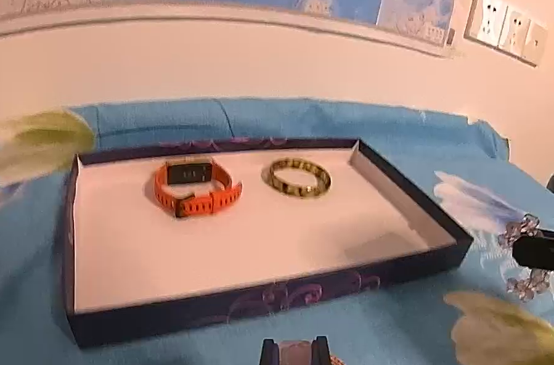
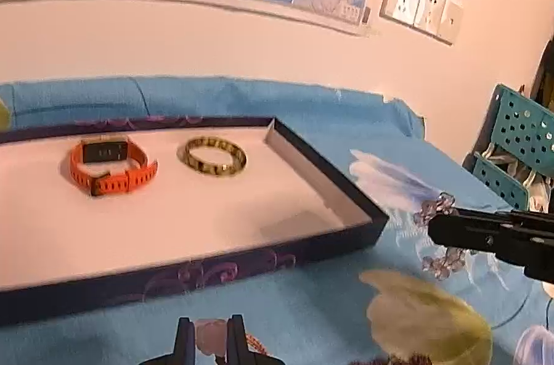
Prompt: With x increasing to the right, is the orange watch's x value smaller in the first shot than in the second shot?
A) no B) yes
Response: A) no

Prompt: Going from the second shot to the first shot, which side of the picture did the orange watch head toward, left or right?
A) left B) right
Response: B) right

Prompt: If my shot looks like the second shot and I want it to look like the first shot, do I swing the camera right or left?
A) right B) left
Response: B) left

